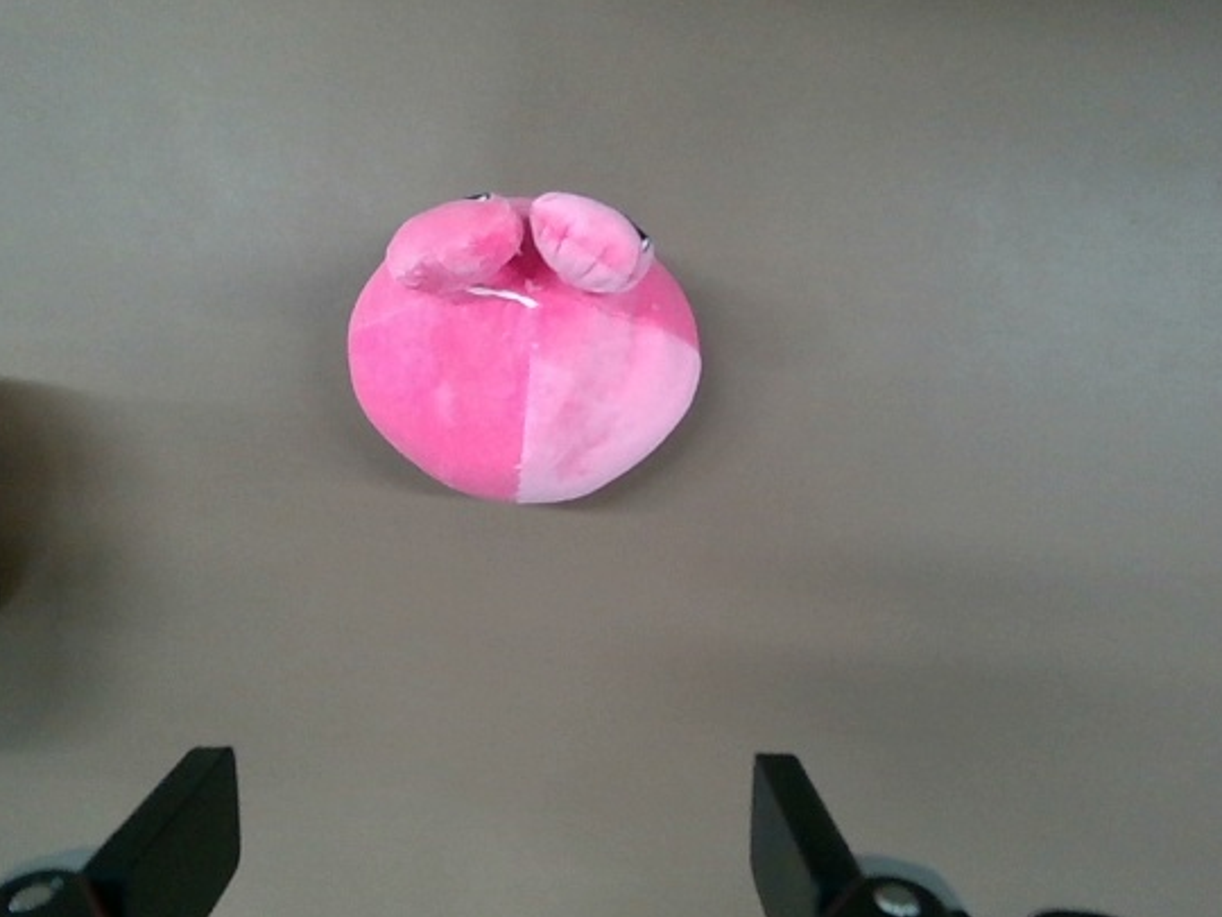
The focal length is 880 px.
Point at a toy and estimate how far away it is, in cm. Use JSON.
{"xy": [523, 329], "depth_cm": 40.8}
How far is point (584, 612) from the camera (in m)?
0.535
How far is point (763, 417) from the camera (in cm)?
51.5
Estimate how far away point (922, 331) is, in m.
0.505
